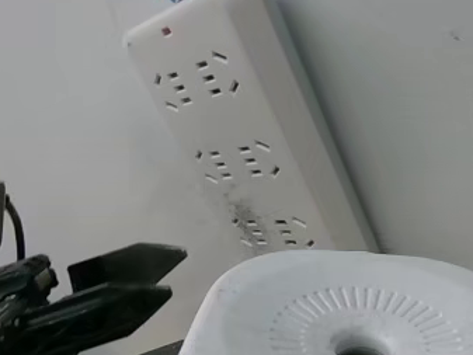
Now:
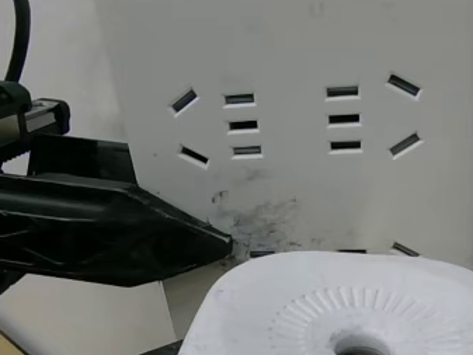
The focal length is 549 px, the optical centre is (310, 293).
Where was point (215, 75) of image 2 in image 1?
[203, 146]
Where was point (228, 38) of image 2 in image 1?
[202, 127]
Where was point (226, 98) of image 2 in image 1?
[211, 153]
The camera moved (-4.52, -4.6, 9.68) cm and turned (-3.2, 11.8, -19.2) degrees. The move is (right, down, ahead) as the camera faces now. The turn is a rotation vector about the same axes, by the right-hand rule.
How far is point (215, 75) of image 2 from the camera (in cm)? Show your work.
Match in image 1: (203, 146)
Lens distortion: small
Without the rotation = (203, 146) rotated by (3.2, -11.8, 19.2) degrees = (143, 55)
Parallax in x = 143 - 215 = -72 px
Pixels from centre = 143 - 310 = -167 px
Depth = (focal length * move right - pixels from centre * move ahead) / parallax = (549 * (-4.52) - (-167) * 9.68) / (-72) = (-2481.48 - (-1616.56)) / (-72) = -864.92 / (-72) = 12.0 cm
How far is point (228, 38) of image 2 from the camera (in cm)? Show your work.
Match in image 1: (202, 127)
Lens distortion: small
Without the rotation = (202, 127) rotated by (3.2, -11.8, 19.2) degrees = (149, 35)
Parallax in x = 149 - 228 = -79 px
Pixels from centre = 149 - 310 = -161 px
Depth = (focal length * move right - pixels from centre * move ahead) / parallax = (549 * (-4.52) - (-161) * 9.68) / (-79) = (-2481.48 - (-1558.48)) / (-79) = -923 / (-79) = 11.7 cm
